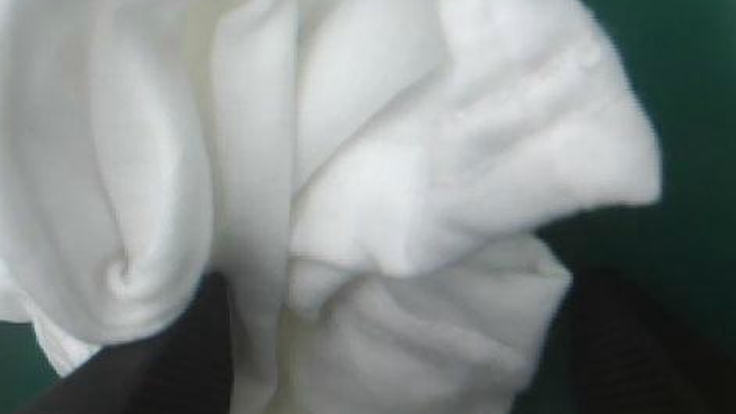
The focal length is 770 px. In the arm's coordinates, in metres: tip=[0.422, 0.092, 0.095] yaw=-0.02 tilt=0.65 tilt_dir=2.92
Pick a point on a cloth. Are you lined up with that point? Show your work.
Cloth: at (267, 55)
Where the gripper would land if lowered vertically: (394, 327)
Offset right in the picture ≈ -0.007 m
Offset up in the picture ≈ 0.045 m
Picture right, in the arm's axes = (cos(yaw), sin(yaw)) = (cos(-0.02), sin(-0.02)) = (1.000, -0.020)
Picture up, in the arm's axes = (-sin(yaw), cos(yaw)) = (0.020, 1.000)
Move = offset right × picture right + offset up × picture up = -0.007 × (1.000, -0.020) + 0.045 × (0.020, 1.000) = (-0.006, 0.045) m
New position = tip + move = (0.422, 0.092) + (-0.006, 0.045) = (0.416, 0.137) m
Distance to move = √((-0.006)² + 0.045²) = 0.045 m
Lined up (within 0.02 m)? 0.045 ≥ 0.02, so no
